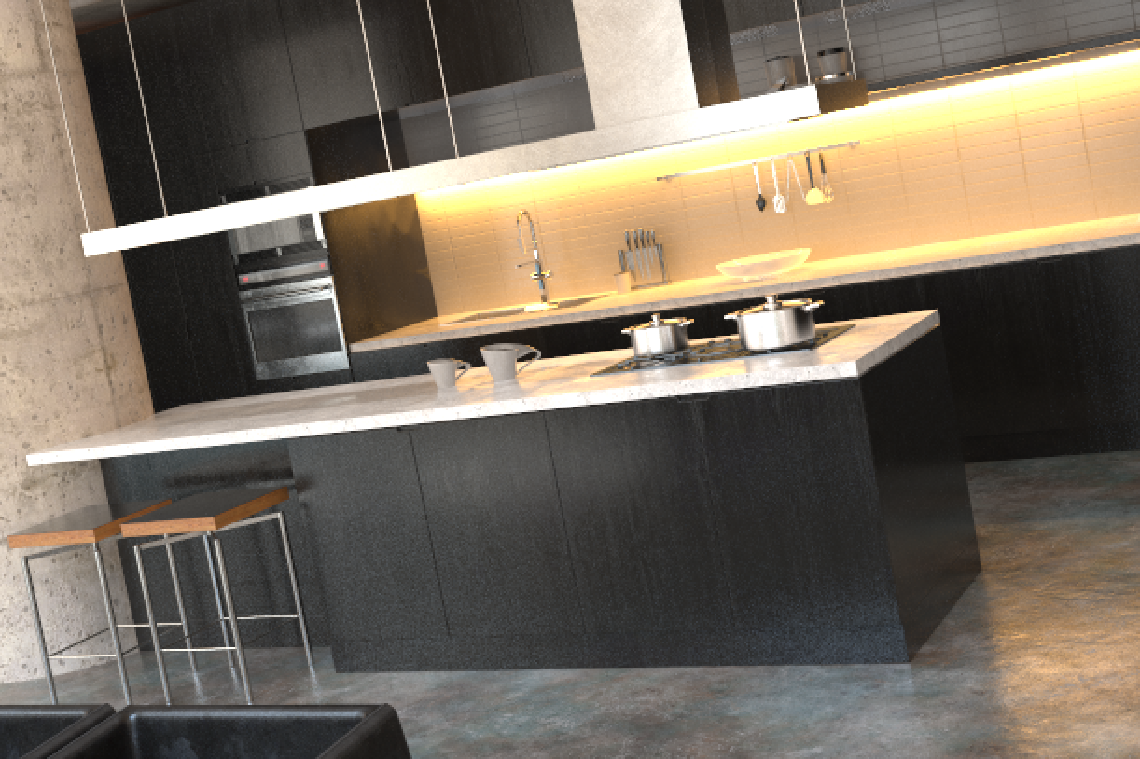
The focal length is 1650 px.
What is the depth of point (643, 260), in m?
9.229
